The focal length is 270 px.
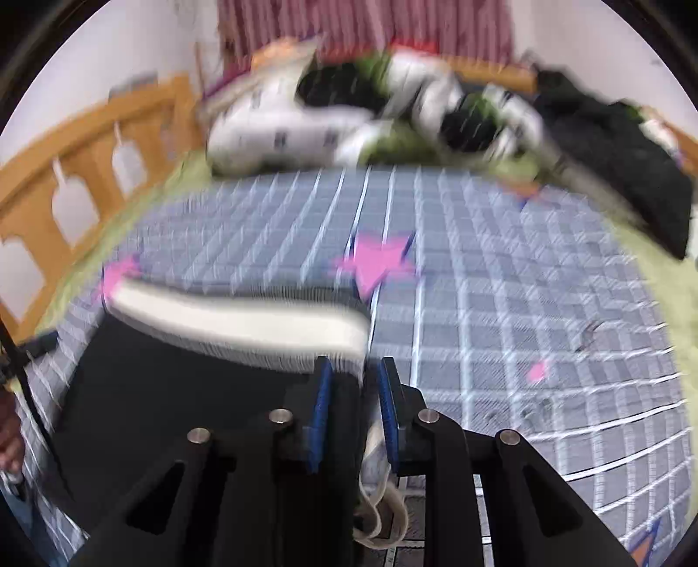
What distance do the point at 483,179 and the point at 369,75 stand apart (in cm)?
27.6

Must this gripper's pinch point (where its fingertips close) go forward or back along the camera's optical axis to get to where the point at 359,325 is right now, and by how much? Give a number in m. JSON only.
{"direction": "forward", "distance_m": 0.032}

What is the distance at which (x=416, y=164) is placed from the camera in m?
0.463

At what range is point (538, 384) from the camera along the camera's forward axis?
17.9 cm

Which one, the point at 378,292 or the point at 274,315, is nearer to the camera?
the point at 274,315

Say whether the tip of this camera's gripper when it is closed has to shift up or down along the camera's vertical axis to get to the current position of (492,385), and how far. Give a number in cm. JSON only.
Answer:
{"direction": "down", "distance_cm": 3.4}

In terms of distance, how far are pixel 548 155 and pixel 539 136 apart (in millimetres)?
45

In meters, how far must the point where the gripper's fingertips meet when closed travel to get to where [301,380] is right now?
0.036

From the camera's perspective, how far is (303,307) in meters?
0.169

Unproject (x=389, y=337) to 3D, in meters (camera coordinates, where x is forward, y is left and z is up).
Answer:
(0.229, -0.030, -0.035)

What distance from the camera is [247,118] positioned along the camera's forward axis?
16.14 inches

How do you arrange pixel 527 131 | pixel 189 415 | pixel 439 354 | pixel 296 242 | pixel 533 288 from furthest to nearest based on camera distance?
pixel 527 131, pixel 296 242, pixel 533 288, pixel 439 354, pixel 189 415

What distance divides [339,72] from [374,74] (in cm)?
6.5

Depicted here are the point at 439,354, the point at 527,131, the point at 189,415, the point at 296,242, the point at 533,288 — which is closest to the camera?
the point at 189,415

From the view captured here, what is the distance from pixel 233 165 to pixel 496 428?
641 mm

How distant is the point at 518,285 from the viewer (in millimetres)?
251

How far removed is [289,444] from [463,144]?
517mm

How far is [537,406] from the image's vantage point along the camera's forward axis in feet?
0.545

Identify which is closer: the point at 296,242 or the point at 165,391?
the point at 165,391

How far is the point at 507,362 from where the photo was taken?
0.198 m

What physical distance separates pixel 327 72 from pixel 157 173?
27.81 inches

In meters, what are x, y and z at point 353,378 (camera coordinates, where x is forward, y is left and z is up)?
(0.137, 0.001, -0.043)

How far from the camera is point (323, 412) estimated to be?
82 mm

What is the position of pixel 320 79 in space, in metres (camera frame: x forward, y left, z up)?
(0.373, 0.063, 0.402)

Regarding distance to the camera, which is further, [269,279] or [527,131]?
[527,131]

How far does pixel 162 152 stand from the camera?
26.61 inches

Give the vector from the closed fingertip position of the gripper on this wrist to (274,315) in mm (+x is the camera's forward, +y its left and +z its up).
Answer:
(39, 53, 24)
